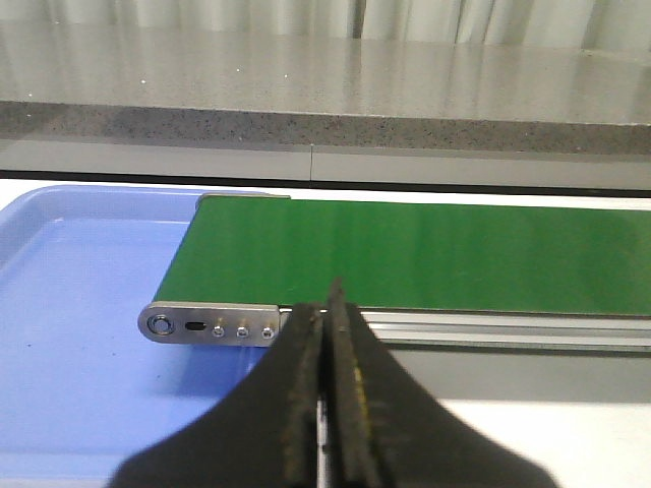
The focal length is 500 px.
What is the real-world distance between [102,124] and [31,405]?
35.6cm

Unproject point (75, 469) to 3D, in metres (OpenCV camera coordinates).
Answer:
(-0.122, 0.121, 0.245)

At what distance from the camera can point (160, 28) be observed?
1072 mm

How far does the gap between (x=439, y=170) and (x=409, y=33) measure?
64.9cm

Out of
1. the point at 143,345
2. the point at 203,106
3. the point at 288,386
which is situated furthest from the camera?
the point at 203,106

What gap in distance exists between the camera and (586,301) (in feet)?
1.05

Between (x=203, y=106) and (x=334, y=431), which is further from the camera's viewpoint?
(x=203, y=106)

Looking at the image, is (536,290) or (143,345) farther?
(143,345)

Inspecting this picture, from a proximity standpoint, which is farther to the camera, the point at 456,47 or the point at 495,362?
the point at 456,47

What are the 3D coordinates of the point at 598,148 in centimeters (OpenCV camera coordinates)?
(32.7, -8.7, 60.4)

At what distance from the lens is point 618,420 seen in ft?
1.07

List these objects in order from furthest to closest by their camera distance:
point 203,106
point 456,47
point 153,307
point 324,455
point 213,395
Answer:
point 456,47
point 203,106
point 213,395
point 153,307
point 324,455

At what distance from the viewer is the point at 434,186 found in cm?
63.9

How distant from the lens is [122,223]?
1.688 ft

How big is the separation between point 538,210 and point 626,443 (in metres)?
0.19

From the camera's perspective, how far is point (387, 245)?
1.224ft

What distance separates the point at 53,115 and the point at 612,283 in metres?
0.57

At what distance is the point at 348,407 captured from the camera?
0.251 ft

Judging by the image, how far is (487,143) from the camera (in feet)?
1.96

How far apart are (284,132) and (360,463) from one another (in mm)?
540

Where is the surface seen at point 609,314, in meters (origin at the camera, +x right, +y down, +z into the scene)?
(0.174, 0.057, 0.309)

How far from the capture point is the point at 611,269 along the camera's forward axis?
355mm
